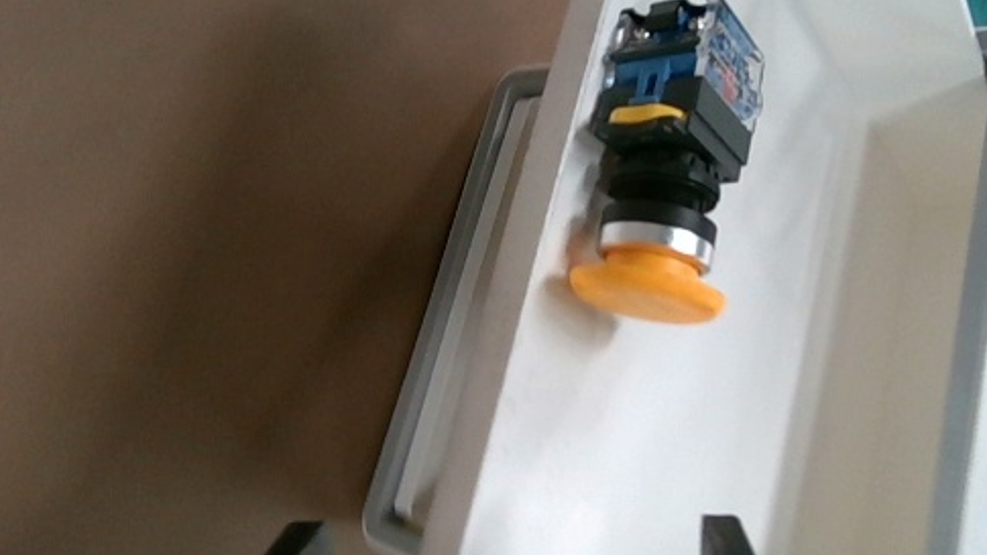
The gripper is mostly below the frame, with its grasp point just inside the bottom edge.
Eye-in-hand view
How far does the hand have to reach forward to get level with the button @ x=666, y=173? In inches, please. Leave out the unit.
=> 2.1
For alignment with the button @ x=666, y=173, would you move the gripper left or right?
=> right
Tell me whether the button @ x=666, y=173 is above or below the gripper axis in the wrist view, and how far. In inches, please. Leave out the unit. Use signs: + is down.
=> -3.1
